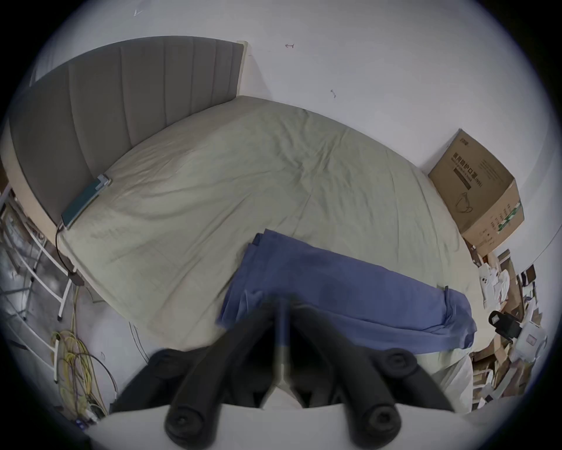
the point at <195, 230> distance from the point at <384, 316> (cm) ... 35
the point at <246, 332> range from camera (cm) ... 7
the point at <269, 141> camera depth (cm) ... 47
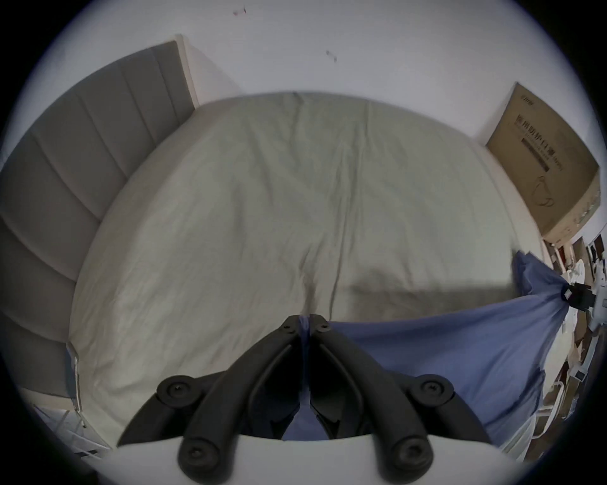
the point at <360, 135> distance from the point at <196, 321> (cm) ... 50
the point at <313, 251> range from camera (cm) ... 23
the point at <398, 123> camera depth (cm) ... 46
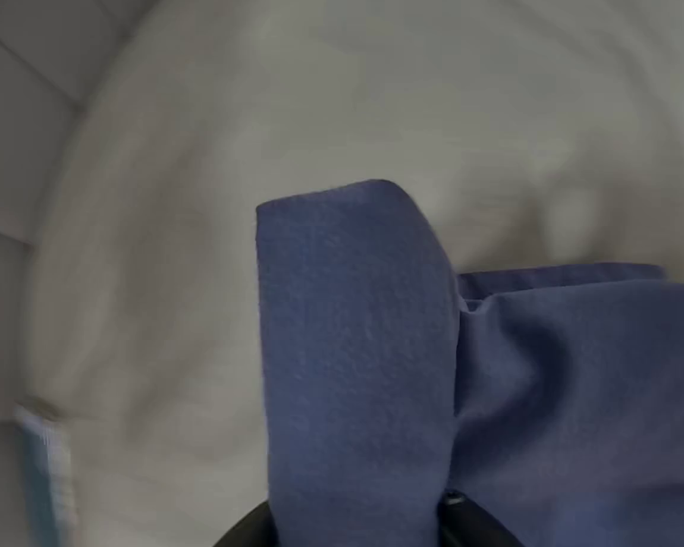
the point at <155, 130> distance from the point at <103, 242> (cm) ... 10
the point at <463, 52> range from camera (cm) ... 19
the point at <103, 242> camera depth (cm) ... 23
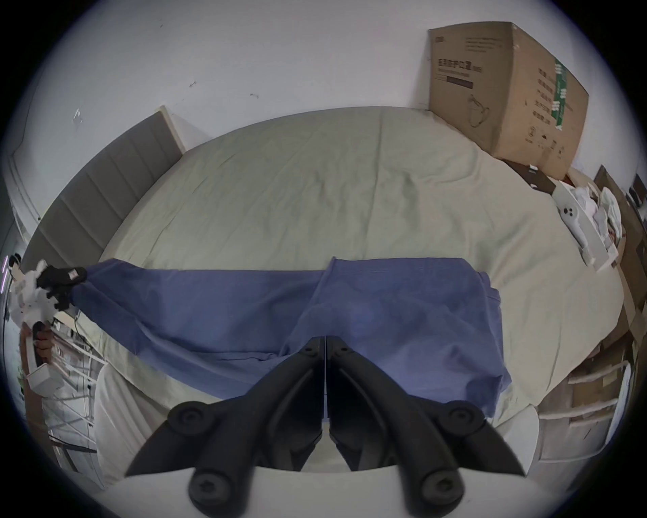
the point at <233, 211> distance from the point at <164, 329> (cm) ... 25
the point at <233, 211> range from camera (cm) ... 35
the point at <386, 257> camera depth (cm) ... 24
